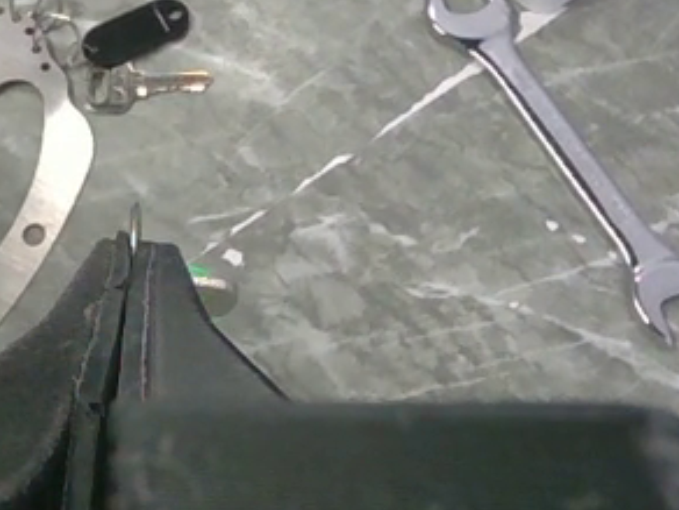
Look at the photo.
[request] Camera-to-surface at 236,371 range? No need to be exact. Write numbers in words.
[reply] nine centimetres
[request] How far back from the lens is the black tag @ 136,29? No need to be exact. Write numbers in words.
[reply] forty-two centimetres
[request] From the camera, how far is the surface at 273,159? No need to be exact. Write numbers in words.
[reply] forty-one centimetres
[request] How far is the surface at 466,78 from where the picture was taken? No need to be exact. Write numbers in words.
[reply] forty-two centimetres
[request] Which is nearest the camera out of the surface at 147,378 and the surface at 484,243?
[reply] the surface at 147,378
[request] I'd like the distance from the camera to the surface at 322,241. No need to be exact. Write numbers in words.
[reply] forty centimetres
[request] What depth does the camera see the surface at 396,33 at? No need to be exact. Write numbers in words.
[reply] forty-three centimetres
